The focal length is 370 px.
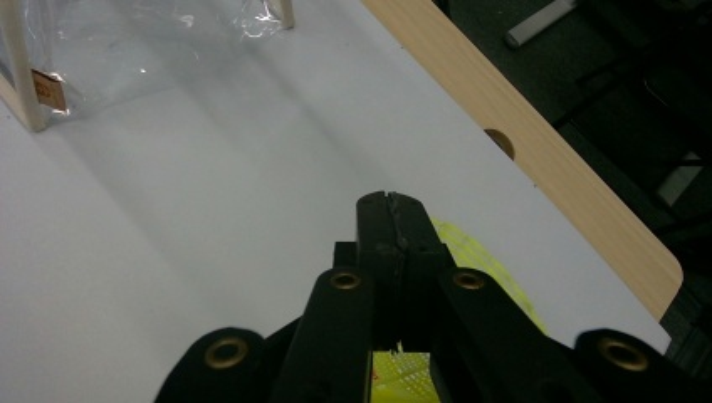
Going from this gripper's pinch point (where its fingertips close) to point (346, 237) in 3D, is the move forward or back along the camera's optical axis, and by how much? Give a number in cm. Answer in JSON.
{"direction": "forward", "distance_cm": 20.2}

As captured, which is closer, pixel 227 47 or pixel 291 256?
pixel 291 256

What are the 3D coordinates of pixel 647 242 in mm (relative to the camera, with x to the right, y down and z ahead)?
(323, 45, 398)

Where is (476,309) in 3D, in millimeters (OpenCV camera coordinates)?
(22, 19, 66)

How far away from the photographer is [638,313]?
34.7 centimetres

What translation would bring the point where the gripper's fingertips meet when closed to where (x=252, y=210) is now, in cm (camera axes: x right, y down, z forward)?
(-9.4, -0.1, 19.4)

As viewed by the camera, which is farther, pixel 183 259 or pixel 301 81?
pixel 301 81

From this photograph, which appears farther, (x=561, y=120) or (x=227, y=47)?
(x=561, y=120)

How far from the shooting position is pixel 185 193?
299 millimetres

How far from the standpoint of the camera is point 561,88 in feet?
4.186

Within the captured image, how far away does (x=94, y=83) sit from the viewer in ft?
1.020

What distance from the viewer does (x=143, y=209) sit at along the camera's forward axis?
0.289 meters

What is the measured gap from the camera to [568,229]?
0.356 m

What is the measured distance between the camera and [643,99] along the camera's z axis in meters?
0.827

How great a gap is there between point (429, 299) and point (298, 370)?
0.038 metres

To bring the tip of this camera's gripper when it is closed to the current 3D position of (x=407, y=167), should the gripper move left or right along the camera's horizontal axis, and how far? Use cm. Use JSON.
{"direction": "right", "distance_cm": 4.1}

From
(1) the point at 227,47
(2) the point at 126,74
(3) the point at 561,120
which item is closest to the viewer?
(2) the point at 126,74

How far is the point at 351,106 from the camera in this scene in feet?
1.159

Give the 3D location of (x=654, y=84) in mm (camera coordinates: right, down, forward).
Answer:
(664, -260, 801)

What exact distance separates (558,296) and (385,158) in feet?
0.675

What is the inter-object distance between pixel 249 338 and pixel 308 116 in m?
0.300

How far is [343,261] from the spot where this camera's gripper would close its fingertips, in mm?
23

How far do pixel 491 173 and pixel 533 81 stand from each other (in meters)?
1.096

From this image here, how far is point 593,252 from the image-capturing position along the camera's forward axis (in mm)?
354

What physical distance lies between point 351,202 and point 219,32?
8.24 inches

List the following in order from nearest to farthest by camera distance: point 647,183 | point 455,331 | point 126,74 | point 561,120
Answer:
1. point 455,331
2. point 126,74
3. point 561,120
4. point 647,183

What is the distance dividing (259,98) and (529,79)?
3.946 feet
